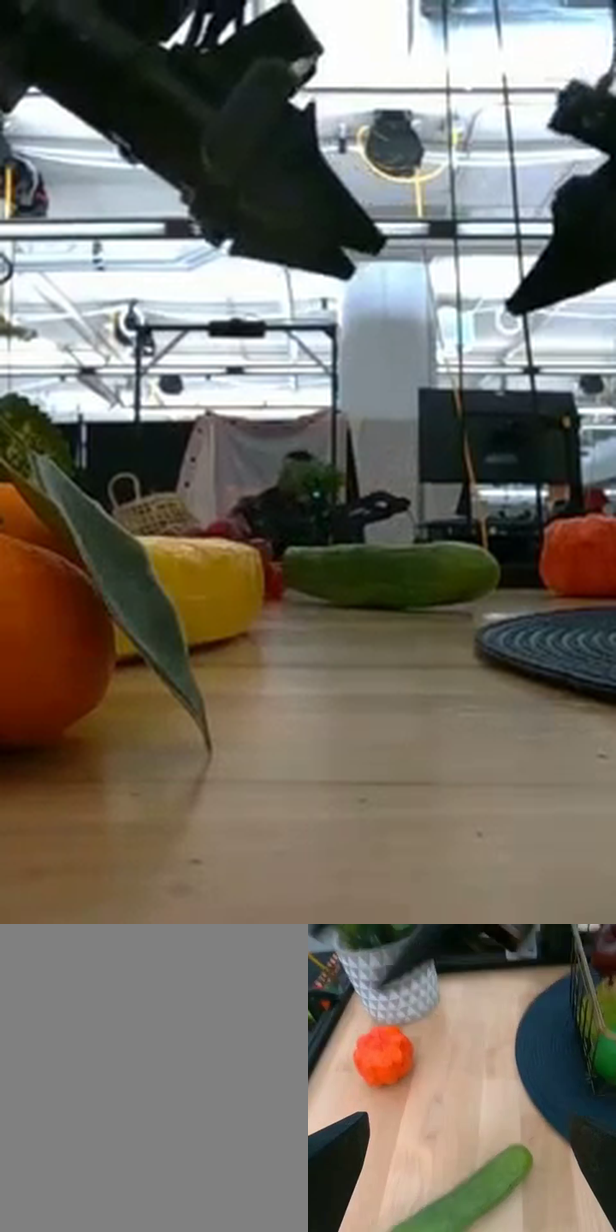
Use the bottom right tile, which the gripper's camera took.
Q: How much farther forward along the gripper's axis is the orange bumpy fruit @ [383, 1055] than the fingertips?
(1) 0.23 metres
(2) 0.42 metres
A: 1
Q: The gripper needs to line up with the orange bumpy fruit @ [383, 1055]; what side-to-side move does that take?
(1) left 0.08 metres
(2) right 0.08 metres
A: 1
